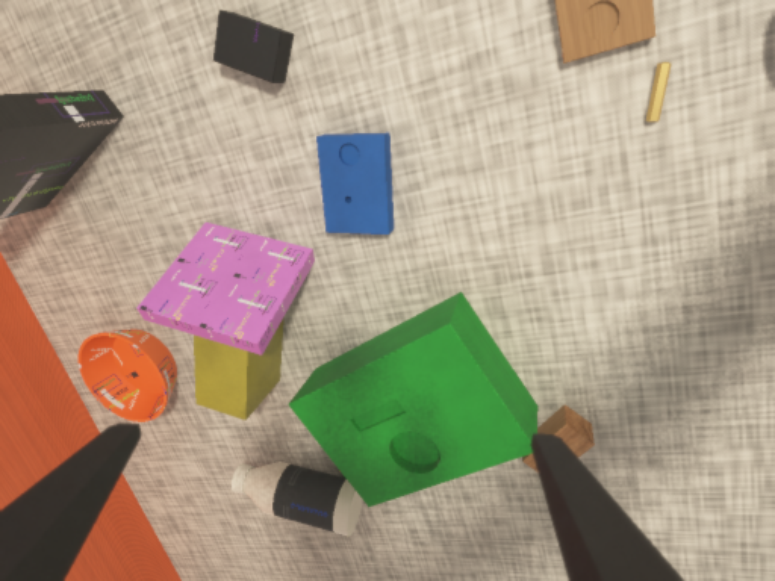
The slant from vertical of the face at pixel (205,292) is 26 deg.
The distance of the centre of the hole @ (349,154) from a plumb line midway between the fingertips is 3.9 in.
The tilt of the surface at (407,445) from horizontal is 0 deg.
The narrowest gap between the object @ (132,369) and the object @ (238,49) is 11.1 in.
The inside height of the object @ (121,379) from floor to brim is 1.2 in.
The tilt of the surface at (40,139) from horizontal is 90 deg.
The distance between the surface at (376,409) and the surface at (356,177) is 7.4 in.
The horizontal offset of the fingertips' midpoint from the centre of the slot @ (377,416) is 7.8 in.
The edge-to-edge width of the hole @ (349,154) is 0.7 in.
